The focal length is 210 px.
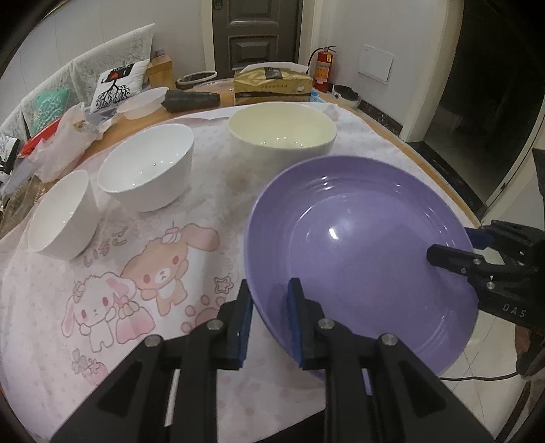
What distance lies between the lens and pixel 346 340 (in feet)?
0.22

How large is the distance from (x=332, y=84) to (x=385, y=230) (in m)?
2.09

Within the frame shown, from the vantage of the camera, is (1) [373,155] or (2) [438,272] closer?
(2) [438,272]

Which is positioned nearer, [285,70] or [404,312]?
[404,312]

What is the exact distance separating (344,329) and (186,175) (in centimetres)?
19.9

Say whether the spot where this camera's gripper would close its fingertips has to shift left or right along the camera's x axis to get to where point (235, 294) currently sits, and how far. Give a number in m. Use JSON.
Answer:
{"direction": "left", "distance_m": 0.030}

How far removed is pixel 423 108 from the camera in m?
0.99

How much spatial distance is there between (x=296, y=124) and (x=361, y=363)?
26.1 centimetres

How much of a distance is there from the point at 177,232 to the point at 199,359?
16.2cm

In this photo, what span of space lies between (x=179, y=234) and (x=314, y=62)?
2.11 m

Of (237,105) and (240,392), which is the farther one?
(237,105)

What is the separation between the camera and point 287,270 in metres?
0.15

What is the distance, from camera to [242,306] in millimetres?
94

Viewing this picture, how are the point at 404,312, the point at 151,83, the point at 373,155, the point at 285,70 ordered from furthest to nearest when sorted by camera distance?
the point at 151,83, the point at 285,70, the point at 373,155, the point at 404,312

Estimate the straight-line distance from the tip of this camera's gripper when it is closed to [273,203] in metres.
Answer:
0.06

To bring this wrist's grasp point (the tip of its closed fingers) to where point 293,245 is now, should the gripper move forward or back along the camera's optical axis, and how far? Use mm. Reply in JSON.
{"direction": "forward", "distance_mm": 29}

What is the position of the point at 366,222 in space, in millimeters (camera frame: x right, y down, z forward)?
(84, -8, 173)

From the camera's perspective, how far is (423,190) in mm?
166

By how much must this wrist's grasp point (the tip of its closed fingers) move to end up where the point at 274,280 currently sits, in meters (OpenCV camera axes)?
(0.002, -0.002, 0.003)

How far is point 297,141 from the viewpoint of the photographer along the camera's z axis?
0.835 feet

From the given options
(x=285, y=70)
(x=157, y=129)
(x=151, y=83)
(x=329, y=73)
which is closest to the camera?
(x=157, y=129)

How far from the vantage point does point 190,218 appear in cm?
20.0

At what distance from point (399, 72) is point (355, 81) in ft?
1.57

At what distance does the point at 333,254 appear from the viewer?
0.529ft

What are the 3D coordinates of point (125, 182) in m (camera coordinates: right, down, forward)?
(-0.180, -0.059, 0.206)

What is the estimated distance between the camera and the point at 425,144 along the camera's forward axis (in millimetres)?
1277

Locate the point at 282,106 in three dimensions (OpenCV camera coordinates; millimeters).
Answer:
(13, -161, 236)
